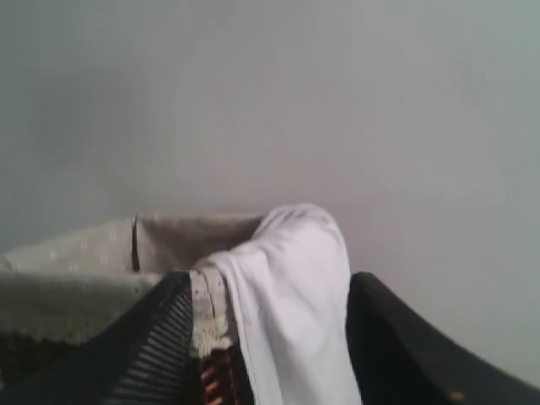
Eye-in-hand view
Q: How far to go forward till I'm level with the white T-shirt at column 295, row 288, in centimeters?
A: 19.5 centimeters
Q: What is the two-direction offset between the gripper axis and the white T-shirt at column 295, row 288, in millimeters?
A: right 24 millimeters, then down 128 millimeters
